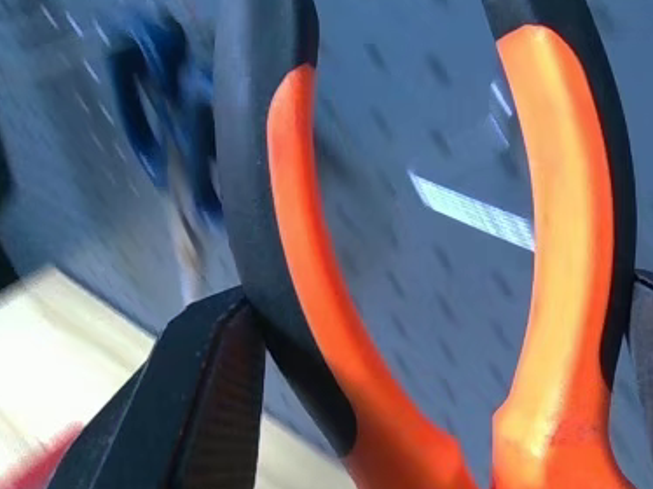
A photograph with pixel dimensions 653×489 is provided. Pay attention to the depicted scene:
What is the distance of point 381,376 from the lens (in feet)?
0.288

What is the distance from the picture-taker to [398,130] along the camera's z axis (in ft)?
0.714

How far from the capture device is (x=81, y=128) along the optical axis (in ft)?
1.289

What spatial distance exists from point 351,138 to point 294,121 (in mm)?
151

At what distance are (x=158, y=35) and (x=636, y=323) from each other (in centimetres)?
18.7

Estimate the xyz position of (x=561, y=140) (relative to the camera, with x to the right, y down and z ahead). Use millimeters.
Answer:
(31, -14, 88)

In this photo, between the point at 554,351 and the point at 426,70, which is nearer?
the point at 554,351

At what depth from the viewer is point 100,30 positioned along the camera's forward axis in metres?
0.317

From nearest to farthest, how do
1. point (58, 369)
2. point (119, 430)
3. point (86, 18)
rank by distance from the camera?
1. point (119, 430)
2. point (86, 18)
3. point (58, 369)

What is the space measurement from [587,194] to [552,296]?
0.014 meters

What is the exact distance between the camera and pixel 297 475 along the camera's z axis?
0.408 m

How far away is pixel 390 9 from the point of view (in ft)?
0.634

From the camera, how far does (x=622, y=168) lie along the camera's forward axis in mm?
88

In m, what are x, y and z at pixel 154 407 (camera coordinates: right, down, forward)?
(-0.017, 0.017, 0.072)

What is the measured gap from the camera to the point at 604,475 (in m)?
0.086

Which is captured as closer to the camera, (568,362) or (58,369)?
(568,362)

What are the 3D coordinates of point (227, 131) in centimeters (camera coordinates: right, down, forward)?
(-1.2, -1.4, 8.9)

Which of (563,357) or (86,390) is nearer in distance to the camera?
(563,357)

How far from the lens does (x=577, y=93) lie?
8.7cm

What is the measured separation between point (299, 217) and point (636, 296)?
4.7 cm

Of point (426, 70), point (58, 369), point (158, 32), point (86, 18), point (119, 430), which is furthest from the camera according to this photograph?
point (58, 369)

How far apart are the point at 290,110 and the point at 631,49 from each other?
0.341 feet

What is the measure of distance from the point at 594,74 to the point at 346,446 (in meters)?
0.059
